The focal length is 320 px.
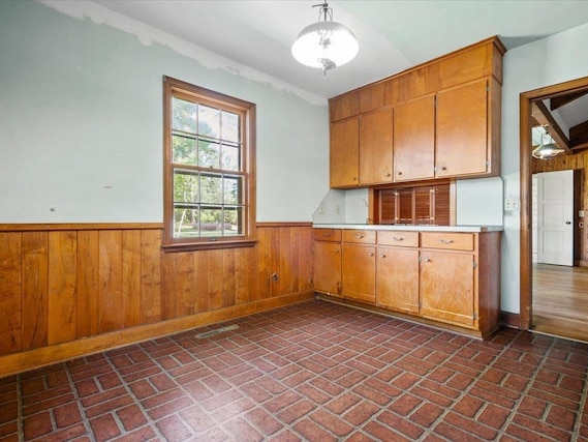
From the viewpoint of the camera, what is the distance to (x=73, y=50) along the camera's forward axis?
93.8 inches

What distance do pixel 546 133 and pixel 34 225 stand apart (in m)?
7.72

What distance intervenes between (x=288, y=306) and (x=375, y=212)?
5.47 ft

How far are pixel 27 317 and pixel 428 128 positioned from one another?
377cm

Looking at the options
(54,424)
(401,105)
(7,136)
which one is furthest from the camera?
(401,105)

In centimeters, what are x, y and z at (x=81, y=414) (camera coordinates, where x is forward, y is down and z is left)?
(169, 102, 113)

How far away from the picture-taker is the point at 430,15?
249 cm

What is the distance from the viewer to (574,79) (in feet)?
8.77

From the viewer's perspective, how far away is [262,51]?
3094mm

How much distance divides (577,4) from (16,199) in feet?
14.1

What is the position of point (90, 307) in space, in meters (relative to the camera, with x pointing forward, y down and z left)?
(2.45, 0.67, 1.56)

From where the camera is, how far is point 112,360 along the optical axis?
7.65ft

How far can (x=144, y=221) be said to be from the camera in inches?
107

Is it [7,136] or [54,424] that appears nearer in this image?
[54,424]

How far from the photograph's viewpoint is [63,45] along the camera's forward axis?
234cm

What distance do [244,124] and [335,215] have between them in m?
1.76

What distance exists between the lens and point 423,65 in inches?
129

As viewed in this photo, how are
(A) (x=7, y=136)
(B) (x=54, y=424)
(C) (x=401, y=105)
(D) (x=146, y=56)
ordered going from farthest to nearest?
(C) (x=401, y=105), (D) (x=146, y=56), (A) (x=7, y=136), (B) (x=54, y=424)

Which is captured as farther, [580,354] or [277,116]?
[277,116]

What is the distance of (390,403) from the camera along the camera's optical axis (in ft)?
5.79

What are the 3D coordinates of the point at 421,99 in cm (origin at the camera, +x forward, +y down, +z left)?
(332, -127, -134)

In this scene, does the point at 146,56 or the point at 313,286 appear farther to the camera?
the point at 313,286

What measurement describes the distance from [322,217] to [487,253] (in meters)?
1.99
